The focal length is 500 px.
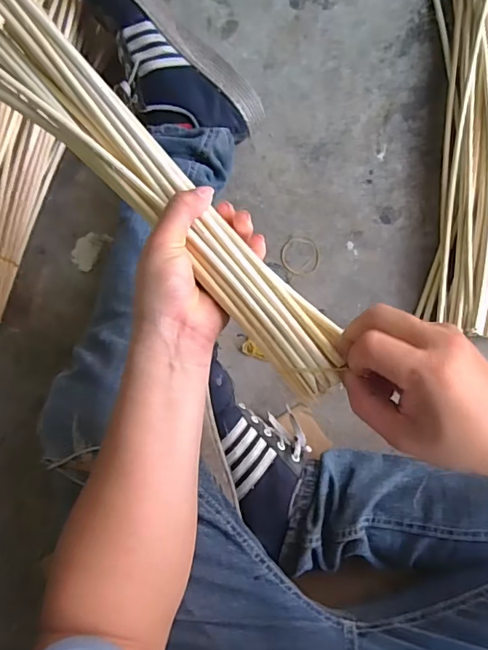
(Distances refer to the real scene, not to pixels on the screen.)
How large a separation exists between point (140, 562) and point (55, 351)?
0.394 metres

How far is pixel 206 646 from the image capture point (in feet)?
1.350

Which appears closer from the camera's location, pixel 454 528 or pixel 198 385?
pixel 198 385

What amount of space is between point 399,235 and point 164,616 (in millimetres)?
492

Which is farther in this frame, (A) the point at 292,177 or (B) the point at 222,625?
(A) the point at 292,177

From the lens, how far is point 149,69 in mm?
598

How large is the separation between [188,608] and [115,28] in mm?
640

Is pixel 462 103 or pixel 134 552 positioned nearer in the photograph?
pixel 134 552

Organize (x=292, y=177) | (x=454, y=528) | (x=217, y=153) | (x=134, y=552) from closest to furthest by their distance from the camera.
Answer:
(x=134, y=552) < (x=454, y=528) < (x=217, y=153) < (x=292, y=177)

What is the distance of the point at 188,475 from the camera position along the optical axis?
36.2cm

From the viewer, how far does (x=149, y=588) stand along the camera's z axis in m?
0.327

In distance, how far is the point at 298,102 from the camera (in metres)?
0.663

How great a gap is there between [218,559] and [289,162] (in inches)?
18.95

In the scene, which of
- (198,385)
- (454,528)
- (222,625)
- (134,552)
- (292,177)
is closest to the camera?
(134,552)

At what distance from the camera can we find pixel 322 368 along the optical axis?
1.122 ft

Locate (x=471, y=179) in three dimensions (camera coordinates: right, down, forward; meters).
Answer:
(0.265, -0.169, 0.585)

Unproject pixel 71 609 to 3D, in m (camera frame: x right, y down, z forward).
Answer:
(-0.111, 0.184, 0.311)

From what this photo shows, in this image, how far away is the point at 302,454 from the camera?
544 mm

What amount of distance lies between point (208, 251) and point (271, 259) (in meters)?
0.282

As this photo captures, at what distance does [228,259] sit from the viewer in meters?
0.367

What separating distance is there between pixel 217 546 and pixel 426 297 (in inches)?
14.46

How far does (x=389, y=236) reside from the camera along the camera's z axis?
24.57 inches

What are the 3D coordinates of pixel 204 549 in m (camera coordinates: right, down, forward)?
(-0.036, 0.205, 0.442)
